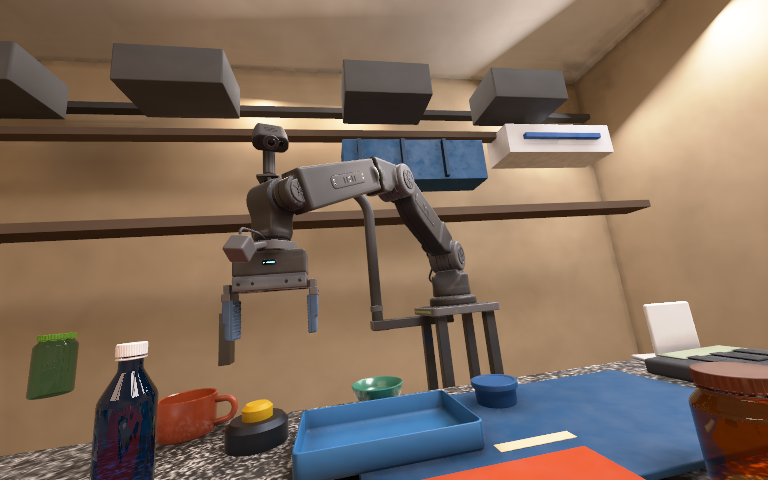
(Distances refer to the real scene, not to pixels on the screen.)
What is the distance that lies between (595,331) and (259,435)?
2.505 meters

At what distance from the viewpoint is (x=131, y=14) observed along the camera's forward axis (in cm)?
171.6

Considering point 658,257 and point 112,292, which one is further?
point 658,257

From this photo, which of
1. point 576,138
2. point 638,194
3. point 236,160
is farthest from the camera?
point 638,194

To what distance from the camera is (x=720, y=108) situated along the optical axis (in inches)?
66.91

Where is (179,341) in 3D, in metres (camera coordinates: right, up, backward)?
(-1.179, -0.585, -1.751)

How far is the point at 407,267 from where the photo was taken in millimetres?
2072

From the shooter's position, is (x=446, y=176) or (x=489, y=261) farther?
(x=489, y=261)

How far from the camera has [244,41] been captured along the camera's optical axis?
195.3 cm

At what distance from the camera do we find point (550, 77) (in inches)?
67.31

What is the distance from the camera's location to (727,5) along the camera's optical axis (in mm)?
1647

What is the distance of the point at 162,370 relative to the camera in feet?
5.602

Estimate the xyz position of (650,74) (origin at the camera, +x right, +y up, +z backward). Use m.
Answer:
(1.796, 1.115, -2.047)

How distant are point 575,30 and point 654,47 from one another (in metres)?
0.506

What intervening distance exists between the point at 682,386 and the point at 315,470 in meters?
0.584

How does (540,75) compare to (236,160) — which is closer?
(540,75)

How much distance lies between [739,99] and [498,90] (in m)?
1.284

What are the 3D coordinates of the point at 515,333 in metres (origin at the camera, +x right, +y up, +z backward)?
(0.911, -0.648, -2.104)

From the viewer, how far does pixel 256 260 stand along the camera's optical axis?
40.9cm

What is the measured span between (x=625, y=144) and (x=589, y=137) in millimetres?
709

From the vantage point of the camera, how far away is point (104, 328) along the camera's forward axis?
1.703m

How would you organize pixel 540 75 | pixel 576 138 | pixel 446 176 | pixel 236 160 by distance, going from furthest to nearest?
pixel 236 160 > pixel 576 138 > pixel 540 75 > pixel 446 176

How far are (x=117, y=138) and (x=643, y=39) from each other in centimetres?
327.1
